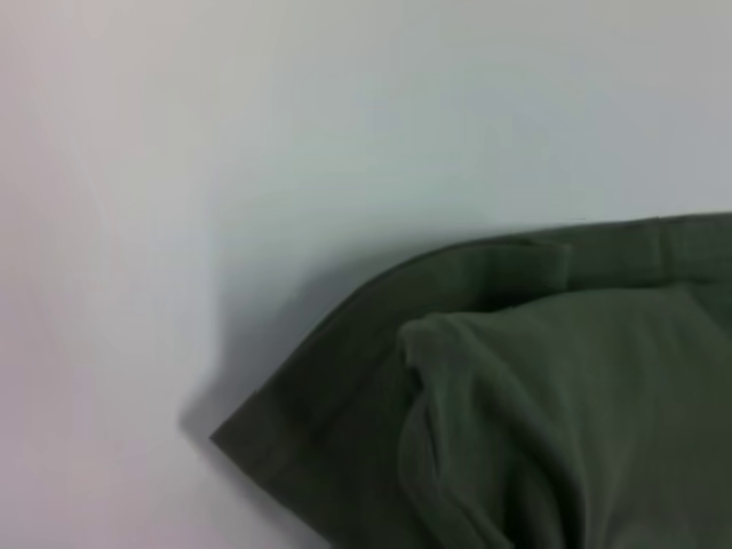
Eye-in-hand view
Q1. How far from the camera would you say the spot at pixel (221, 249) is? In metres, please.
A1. About 0.218 meters.

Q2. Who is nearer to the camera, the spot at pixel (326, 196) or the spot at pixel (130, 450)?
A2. The spot at pixel (130, 450), by the look of it.

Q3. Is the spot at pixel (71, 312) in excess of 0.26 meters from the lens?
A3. no

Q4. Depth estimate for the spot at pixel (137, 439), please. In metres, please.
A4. 0.197 meters.

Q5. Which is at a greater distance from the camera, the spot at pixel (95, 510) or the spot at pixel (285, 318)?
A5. The spot at pixel (285, 318) sits farther back.

